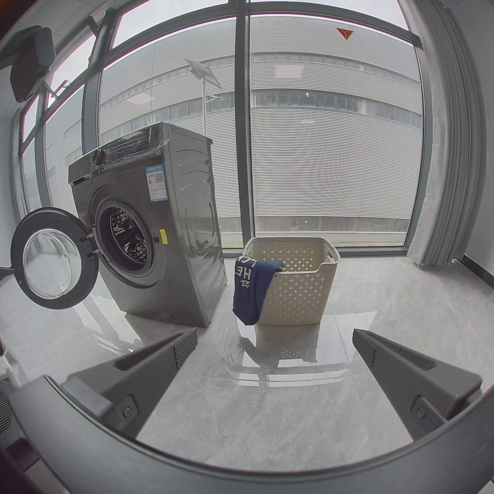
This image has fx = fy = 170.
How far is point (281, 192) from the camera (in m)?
1.187
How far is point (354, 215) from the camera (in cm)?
125.2
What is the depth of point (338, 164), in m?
1.089
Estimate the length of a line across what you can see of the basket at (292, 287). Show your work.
Real span ≈ 41.3 cm
Edges: (292, 237), (292, 324)
Apparent span = 324 - 237 = 87 px
